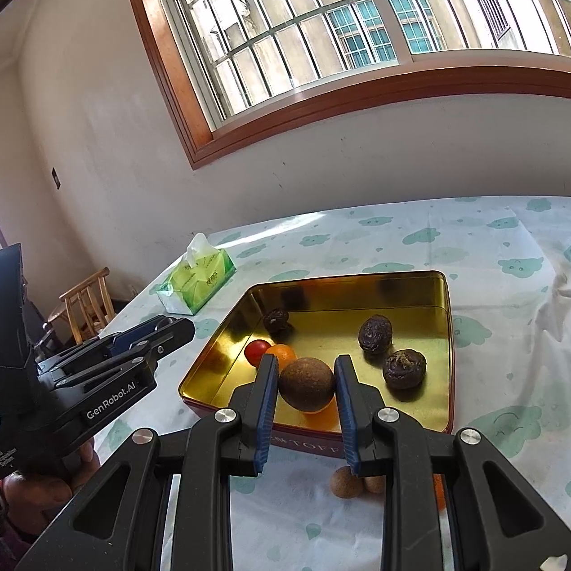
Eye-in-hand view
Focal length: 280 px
If this picture were rotated 90 degrees clockwise, which of the round brown fruit located at [306, 383] or the green tissue pack located at [203, 269] would be further left?
the round brown fruit

Suppose the round brown fruit located at [306, 383] and the green tissue pack located at [203, 269] were shifted, keeping their distances from the camera, so it looked straight through both. Which would be at the back, the round brown fruit located at [306, 383] or the green tissue pack located at [203, 269]?
the green tissue pack

